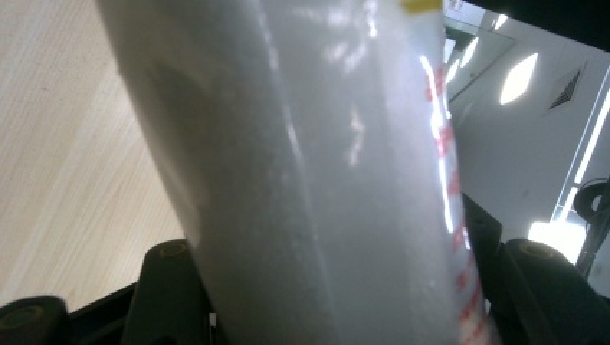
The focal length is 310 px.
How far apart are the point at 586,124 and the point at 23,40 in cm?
284.2

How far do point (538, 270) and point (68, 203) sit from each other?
0.896 feet

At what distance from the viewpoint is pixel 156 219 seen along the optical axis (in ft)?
1.17

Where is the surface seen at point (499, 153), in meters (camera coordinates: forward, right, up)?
(2.650, 1.665, 0.165)

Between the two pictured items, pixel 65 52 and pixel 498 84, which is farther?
pixel 498 84

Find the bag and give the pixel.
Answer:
[310, 178]

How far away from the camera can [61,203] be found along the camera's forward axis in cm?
21.9

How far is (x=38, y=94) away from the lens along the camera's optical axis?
0.573 feet

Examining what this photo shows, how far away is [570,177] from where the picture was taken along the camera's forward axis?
2126mm

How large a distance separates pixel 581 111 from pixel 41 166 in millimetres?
2888

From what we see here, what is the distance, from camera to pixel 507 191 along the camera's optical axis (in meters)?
2.52

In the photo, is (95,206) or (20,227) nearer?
(20,227)

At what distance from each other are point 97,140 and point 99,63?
5.6 cm

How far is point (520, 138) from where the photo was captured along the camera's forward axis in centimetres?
250.3

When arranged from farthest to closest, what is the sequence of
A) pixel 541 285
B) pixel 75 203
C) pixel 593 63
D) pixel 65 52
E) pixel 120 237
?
pixel 593 63 > pixel 120 237 > pixel 75 203 > pixel 65 52 > pixel 541 285

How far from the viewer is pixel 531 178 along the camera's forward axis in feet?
7.71

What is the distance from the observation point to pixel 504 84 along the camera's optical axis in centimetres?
272.1

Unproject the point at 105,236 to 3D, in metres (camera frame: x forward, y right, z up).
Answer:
(0.282, -0.181, -0.058)
